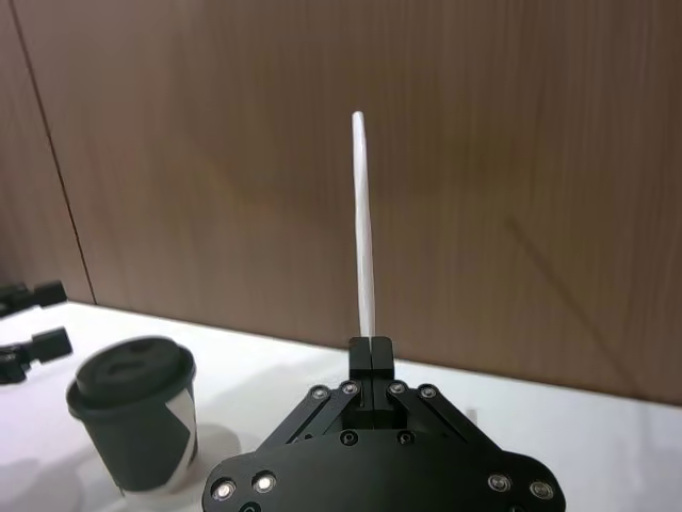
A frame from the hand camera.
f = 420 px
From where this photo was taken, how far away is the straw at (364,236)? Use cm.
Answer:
19.5 centimetres.
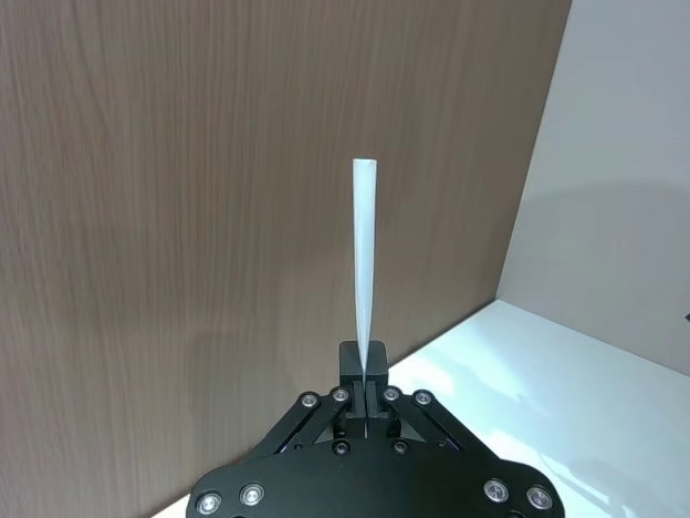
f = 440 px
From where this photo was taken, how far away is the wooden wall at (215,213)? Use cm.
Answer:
30.1 centimetres.
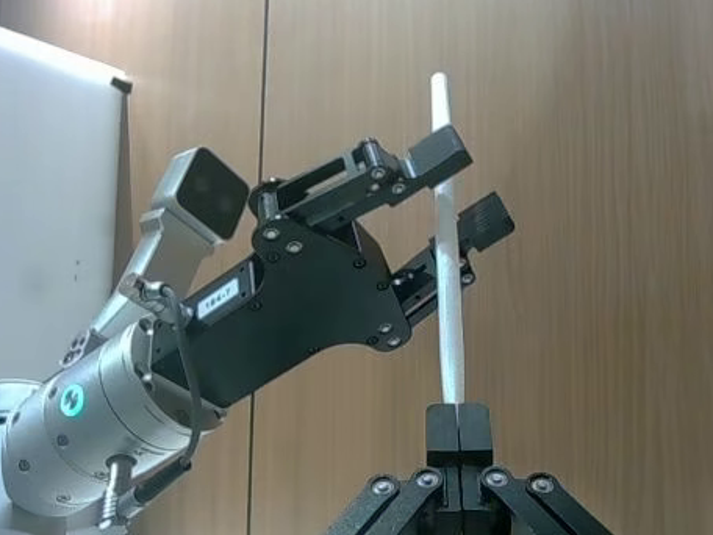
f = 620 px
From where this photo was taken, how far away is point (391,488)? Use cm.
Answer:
14.6 centimetres.
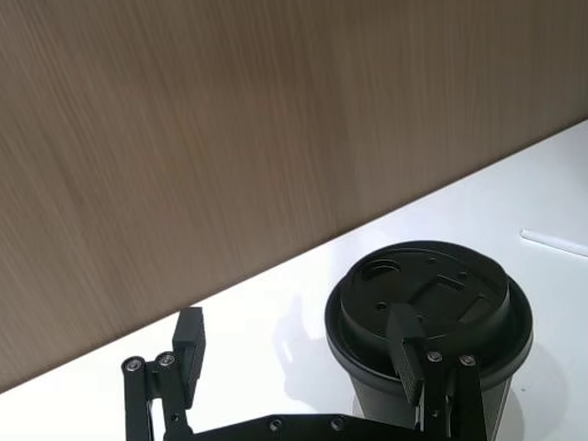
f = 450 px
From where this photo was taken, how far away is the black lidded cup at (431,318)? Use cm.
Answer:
18.2 centimetres.
